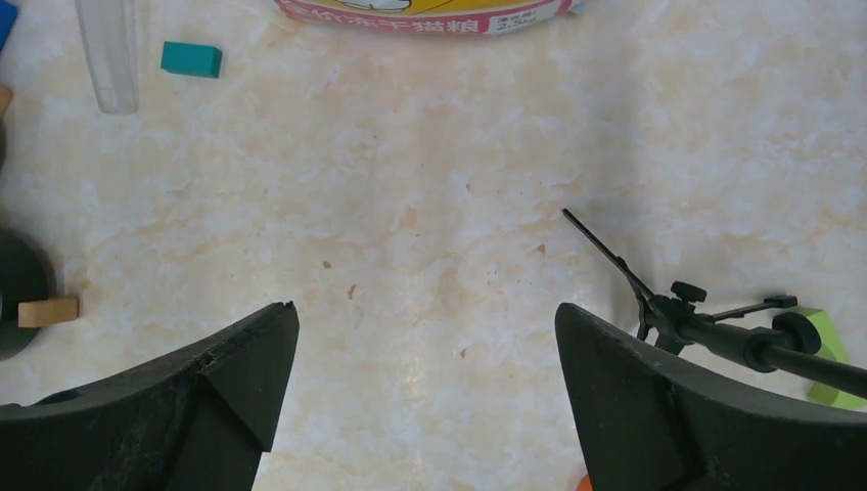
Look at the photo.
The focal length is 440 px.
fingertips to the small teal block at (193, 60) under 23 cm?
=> No
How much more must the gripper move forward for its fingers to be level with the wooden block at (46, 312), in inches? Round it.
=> Around 5 in
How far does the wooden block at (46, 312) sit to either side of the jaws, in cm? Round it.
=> 34 cm to the left
